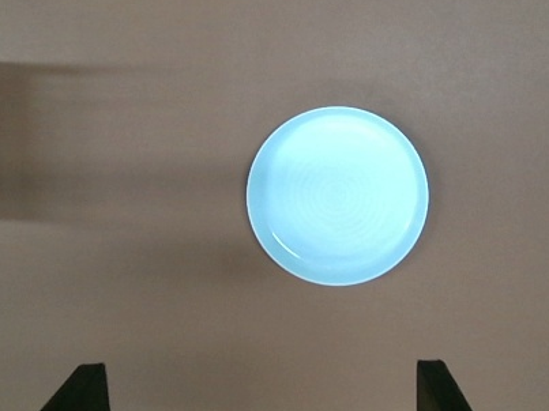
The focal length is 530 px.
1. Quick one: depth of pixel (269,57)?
~53.3 centimeters
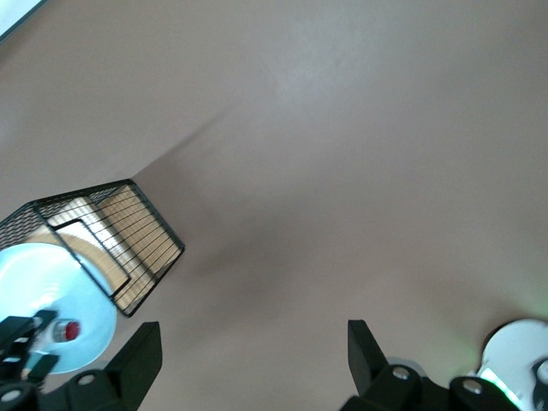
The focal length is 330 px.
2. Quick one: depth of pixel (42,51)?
~52.7 centimeters
